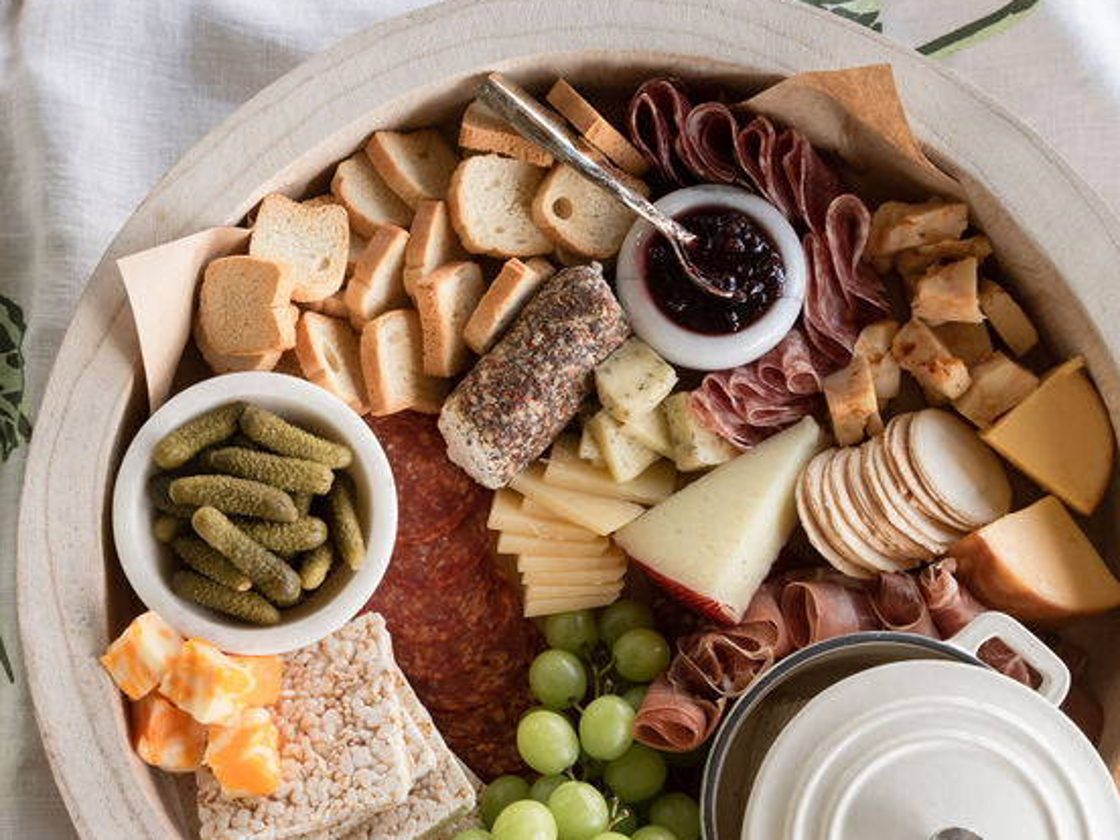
The camera is separated from the round wooden tray at [609, 49] by 64.3 cm.
Of the two, the cracker at [323, 747] and the white enamel pot at [916, 838], the one nearest the camera is the white enamel pot.
The depth of the small white bowl at [337, 583] is 63.7 cm.
The silver spoon at [593, 171] lies at roughly 64.1 cm from the camera.
Looking through the camera, pixel [1084, 17] is about 71.5 cm away.
Pixel [183, 544] appears at a camera distance of 63.2 cm.
The estimated depth of pixel [611, 74] from the camera is 65.8 cm.
